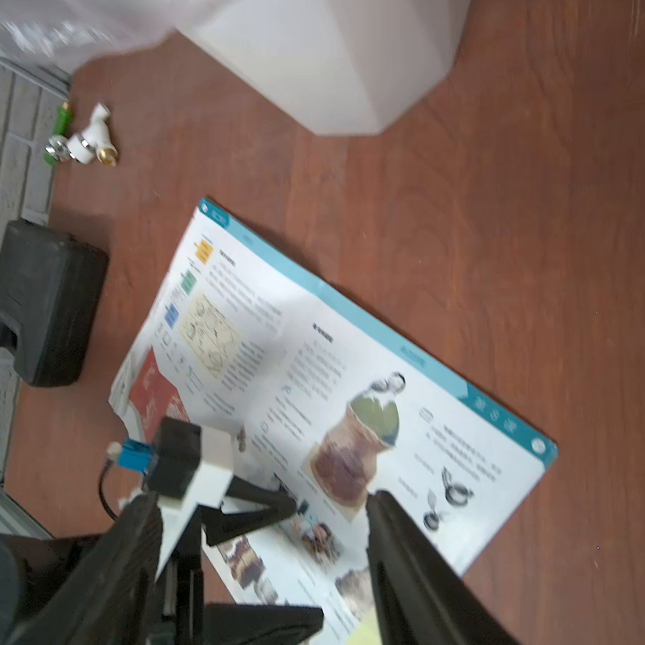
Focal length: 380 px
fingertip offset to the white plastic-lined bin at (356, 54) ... right: 49 mm, up: 109 mm and forward: 197 mm
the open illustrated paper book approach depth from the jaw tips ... 196 mm
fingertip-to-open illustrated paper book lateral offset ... right: 47 mm
